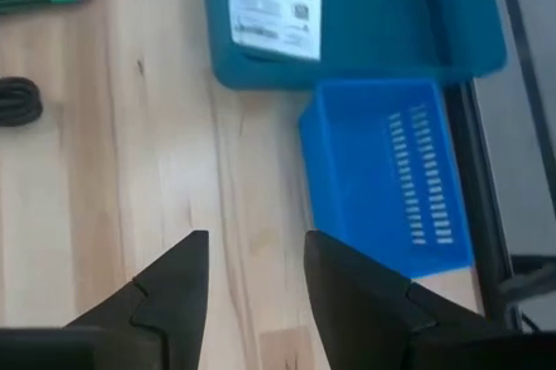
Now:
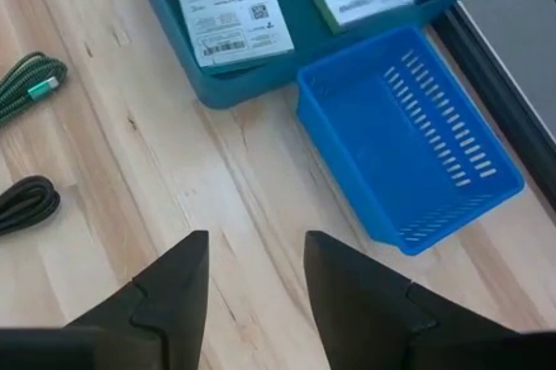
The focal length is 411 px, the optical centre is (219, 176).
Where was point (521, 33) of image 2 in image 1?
[497, 132]
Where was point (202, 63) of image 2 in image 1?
[231, 37]
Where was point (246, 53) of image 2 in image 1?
[274, 45]
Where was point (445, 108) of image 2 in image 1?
[430, 169]
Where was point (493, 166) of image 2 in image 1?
[451, 236]
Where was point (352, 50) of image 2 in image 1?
[374, 83]
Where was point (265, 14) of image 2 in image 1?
[305, 16]
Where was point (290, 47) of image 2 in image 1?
[316, 56]
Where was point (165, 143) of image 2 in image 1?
[165, 99]
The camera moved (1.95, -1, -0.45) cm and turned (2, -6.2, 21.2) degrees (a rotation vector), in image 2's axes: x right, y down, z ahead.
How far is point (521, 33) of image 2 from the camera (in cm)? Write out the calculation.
In image 1: (497, 132)
Lens distortion: small
With the camera's turn undone = (497, 132) rotated by (-2, 6.2, -21.2) degrees = (528, 30)
Shift in x = 528 - 521 = 7 px, too small to triangulate
Depth by eye ≈ 149.5 cm
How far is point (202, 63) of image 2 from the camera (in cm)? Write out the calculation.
In image 1: (231, 37)
Lens distortion: small
With the camera's turn undone = (231, 37) rotated by (-2, 6.2, -21.2) degrees = (226, 49)
Shift in x = 226 - 202 = 24 px
Pixels from centre = 226 - 219 = 7 px
Depth = (focal length · move right - pixels from centre · move ahead) / shift = (411 · 1.95 - 7 · (-0.45)) / 24 = (801.45 - (-3.15)) / 24 = 804.6 / 24 = 33.5 cm
